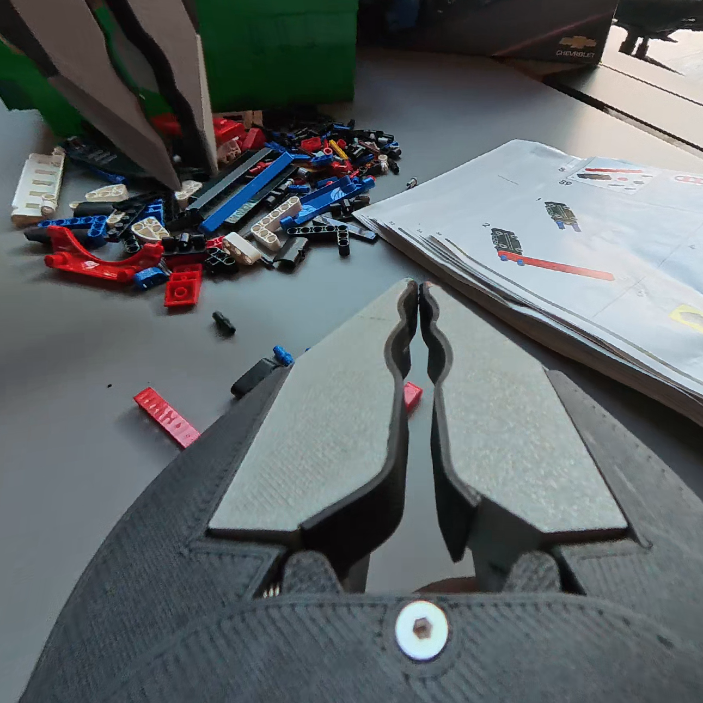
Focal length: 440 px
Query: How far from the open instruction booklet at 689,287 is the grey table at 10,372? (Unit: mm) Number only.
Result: 343
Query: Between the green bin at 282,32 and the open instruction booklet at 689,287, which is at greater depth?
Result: green bin
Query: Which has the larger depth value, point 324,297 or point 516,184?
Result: point 516,184
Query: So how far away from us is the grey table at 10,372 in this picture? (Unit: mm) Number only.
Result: 243
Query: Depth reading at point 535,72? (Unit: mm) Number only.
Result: 485
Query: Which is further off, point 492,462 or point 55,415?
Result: point 55,415
